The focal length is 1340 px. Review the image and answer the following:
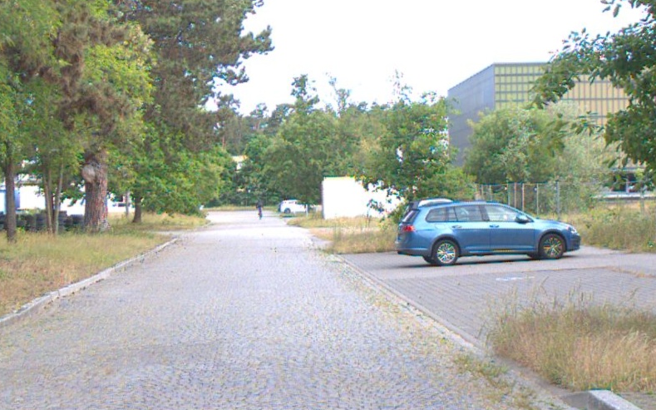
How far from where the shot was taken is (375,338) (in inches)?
621

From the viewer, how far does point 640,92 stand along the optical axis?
1350cm

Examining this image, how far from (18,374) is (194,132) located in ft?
153

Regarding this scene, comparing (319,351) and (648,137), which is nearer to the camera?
(648,137)

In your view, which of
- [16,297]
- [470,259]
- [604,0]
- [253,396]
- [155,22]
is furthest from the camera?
[155,22]

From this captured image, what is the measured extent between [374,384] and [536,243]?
22.1 metres

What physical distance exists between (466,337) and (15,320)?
674 centimetres

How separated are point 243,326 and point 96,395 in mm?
6124

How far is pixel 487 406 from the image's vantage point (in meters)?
10.4

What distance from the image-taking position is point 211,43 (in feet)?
161

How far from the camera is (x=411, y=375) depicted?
39.5 ft

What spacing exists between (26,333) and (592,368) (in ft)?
29.0

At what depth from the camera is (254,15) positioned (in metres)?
54.0

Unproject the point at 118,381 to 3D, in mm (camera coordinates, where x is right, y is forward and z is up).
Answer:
(-1843, 11711, -1475)

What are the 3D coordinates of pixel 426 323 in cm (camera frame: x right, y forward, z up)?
(133, 1823, -152)

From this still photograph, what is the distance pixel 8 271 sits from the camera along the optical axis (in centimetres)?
2564

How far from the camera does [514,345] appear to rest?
1301 centimetres

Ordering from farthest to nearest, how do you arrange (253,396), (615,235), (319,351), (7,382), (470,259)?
(615,235)
(470,259)
(319,351)
(7,382)
(253,396)

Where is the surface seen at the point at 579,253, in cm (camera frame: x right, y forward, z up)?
(644, 3483, -118)

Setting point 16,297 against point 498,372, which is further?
point 16,297

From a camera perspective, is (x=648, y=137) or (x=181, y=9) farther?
(x=181, y=9)

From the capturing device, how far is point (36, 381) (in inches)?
476

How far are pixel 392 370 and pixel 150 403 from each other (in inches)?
115
